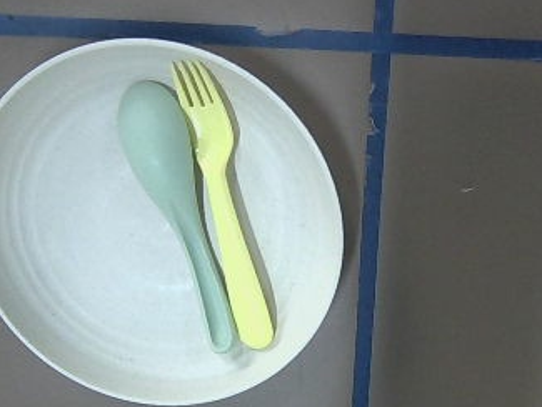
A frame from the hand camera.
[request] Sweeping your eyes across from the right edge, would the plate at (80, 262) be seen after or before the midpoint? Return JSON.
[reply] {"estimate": "after"}
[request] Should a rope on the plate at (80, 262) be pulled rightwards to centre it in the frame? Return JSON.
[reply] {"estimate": "yes"}
